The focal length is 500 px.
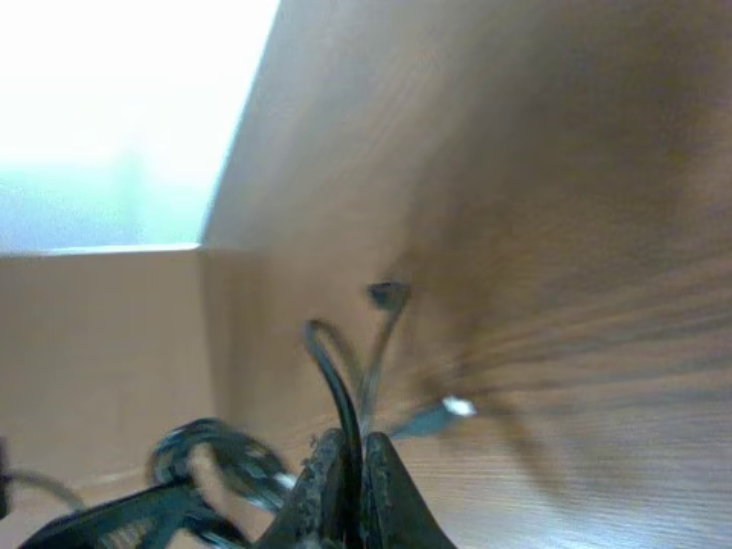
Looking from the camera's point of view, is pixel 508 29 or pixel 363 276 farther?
pixel 363 276

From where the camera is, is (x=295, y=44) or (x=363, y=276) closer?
(x=363, y=276)

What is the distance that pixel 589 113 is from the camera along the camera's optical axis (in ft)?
0.58

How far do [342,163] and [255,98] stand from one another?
26.9cm

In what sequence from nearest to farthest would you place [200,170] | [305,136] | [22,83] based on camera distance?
[305,136], [22,83], [200,170]

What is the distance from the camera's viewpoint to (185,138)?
667 mm

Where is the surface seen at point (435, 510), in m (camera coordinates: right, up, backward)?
(0.039, -0.132, -0.276)

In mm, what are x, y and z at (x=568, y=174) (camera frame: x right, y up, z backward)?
(76, 37, -185)

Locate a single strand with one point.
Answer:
(333, 375)

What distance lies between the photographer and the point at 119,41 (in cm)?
50.1

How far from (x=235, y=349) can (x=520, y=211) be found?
0.60 meters

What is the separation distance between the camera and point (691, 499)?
0.15 metres

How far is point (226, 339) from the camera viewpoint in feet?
2.59

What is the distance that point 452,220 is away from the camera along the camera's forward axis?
25.1 centimetres

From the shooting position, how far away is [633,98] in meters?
0.16

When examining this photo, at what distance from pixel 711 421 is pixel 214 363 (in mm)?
854

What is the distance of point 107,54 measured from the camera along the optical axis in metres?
0.51

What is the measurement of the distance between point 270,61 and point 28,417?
696 mm
